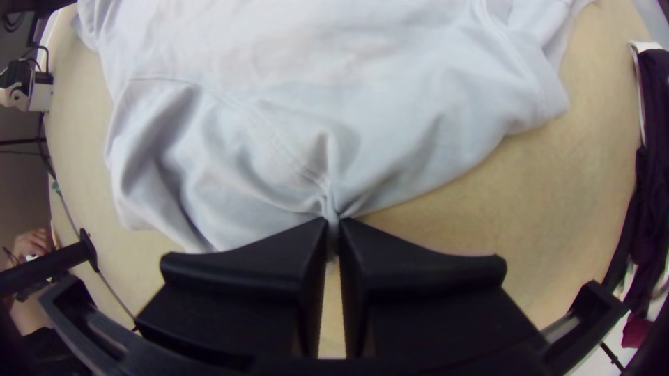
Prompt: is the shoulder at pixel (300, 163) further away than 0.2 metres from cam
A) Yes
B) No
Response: B

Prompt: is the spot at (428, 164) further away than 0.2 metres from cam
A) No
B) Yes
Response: A

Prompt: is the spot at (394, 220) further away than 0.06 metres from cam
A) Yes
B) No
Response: A

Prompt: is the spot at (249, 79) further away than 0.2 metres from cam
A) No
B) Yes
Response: A

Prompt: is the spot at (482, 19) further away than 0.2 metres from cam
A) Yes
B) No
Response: B

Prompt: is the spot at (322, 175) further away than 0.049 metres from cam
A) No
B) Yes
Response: B

